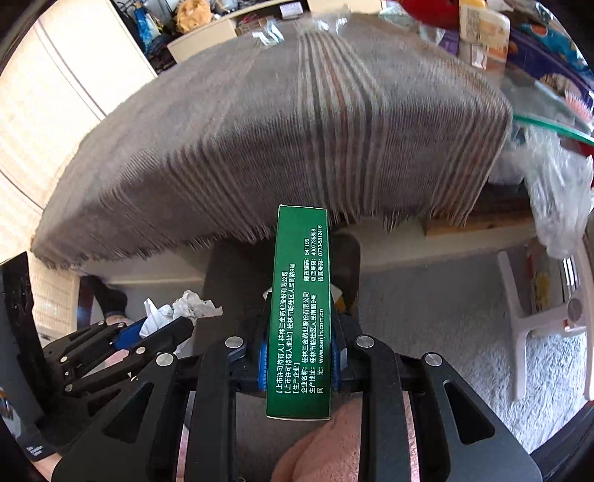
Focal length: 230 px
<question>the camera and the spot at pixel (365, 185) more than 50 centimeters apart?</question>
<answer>No.</answer>
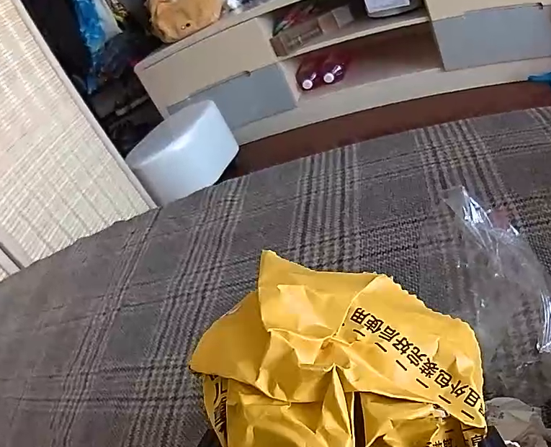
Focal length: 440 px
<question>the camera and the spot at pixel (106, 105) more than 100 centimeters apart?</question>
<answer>Yes.</answer>
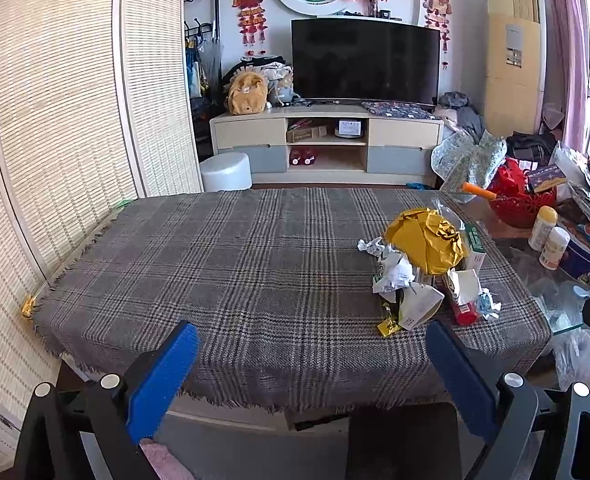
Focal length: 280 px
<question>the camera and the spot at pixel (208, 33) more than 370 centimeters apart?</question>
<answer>No.</answer>
